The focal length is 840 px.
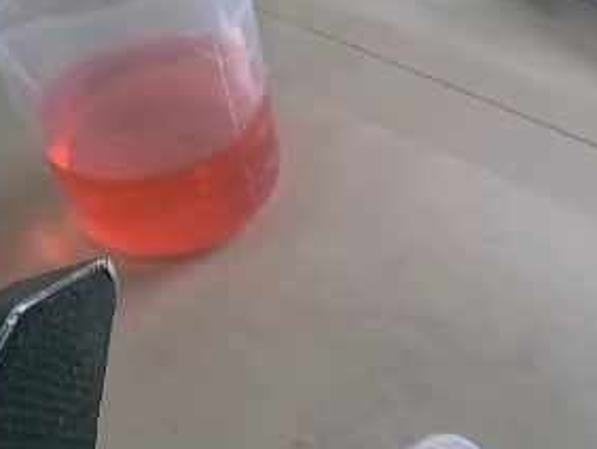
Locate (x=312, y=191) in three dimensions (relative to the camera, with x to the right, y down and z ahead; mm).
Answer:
(5, -11, 292)

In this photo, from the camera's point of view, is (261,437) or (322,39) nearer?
(261,437)

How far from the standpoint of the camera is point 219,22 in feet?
0.781

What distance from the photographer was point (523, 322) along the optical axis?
0.244 m

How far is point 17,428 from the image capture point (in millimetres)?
73

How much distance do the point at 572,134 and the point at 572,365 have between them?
0.094 m

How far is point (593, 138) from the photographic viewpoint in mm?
288

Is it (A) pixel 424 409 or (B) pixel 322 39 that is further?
(B) pixel 322 39

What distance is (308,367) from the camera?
0.246 metres

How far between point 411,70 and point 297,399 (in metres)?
0.148

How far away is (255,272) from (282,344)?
30 millimetres

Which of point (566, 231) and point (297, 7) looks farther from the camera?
point (297, 7)

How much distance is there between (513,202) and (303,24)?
133 millimetres

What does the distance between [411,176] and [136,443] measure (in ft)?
0.419

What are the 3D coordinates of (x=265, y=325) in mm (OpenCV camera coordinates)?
(-10, 31, 259)

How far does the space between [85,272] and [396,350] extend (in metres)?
0.163

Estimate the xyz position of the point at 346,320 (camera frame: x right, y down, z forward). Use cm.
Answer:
(1.5, 3.0, 25.5)

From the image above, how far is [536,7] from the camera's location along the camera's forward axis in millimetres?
345

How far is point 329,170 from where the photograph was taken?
0.974 feet

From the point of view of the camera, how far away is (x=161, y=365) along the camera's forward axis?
10.03 inches

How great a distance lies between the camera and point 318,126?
0.313 meters
